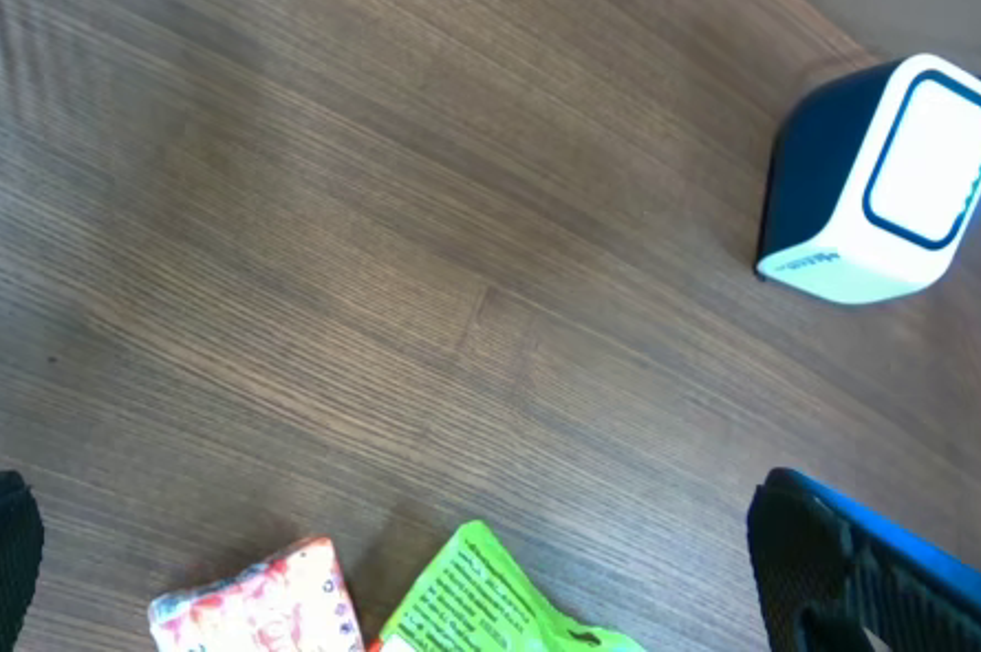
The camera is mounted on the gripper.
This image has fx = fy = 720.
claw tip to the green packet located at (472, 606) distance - 248 millimeters
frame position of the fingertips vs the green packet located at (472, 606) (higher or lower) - higher
